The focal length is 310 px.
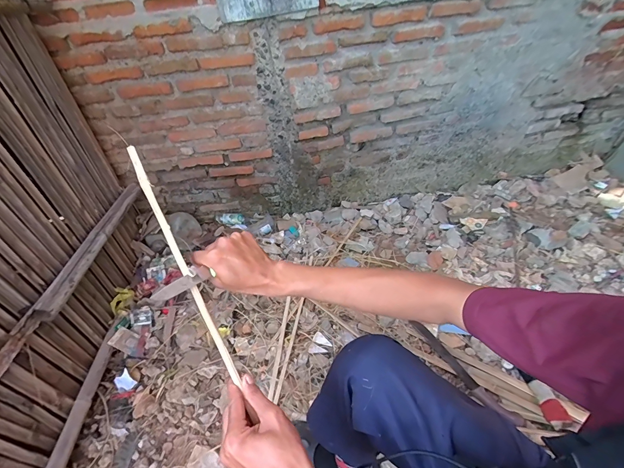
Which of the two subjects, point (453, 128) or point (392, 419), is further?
point (453, 128)

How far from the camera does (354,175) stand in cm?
169.3

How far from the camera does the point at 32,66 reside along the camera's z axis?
3.479 feet

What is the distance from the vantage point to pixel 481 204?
176.1 cm

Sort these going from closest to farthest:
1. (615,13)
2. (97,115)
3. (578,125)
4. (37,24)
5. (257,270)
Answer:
(257,270)
(37,24)
(97,115)
(615,13)
(578,125)

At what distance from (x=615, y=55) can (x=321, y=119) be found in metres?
1.649

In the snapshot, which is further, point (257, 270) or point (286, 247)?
point (286, 247)

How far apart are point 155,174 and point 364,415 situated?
150.8cm

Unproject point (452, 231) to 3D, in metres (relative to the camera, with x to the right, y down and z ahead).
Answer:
(0.718, -0.015, 1.581)

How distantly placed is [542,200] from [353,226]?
3.681 ft

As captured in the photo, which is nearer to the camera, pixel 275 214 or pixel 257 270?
pixel 257 270

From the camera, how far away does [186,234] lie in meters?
1.578

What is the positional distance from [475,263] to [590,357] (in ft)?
4.113

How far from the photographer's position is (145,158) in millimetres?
1519

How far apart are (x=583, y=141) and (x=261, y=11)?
83.11 inches

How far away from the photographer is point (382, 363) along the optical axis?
1.595 ft

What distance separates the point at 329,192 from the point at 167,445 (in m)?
1.295

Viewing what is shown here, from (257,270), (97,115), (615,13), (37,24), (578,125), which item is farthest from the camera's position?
(578,125)

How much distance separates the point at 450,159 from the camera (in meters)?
1.791

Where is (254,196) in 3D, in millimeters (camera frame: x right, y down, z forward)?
(-312, -202, 1677)

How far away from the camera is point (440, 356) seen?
1.067 meters

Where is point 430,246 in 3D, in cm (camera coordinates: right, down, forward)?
(59.1, 6.4, 153.9)

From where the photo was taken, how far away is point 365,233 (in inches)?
65.39
